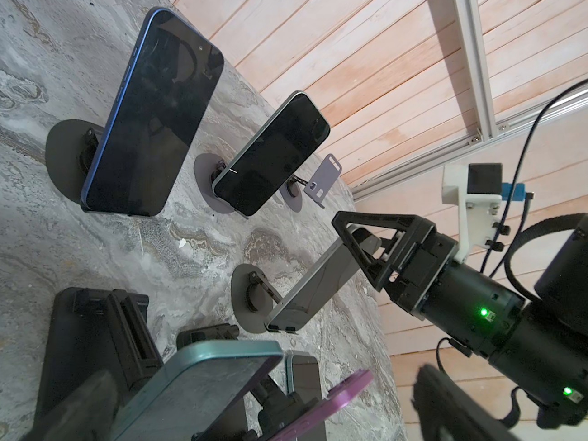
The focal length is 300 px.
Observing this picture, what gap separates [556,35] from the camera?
0.621m

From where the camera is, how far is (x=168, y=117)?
222 millimetres

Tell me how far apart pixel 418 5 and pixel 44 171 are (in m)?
0.606

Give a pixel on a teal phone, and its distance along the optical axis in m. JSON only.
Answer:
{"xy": [195, 381], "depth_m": 0.131}

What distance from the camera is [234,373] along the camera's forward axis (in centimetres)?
14.6

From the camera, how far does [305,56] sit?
1.873 ft

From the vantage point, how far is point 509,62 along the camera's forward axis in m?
0.657

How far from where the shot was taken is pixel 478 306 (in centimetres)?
24.1

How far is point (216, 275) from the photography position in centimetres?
34.3

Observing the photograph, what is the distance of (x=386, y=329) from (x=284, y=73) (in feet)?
2.055

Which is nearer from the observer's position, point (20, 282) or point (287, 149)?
point (20, 282)

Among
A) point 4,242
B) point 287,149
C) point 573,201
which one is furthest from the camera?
point 573,201

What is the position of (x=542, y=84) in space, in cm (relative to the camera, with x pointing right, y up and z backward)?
(54.4, 28.3, -72.0)

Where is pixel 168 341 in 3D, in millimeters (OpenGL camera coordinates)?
(-114, -101, -268)

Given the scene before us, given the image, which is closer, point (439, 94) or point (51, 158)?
point (51, 158)

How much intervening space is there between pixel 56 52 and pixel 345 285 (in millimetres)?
581

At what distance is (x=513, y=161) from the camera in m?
0.776

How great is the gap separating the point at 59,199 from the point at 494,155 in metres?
0.897
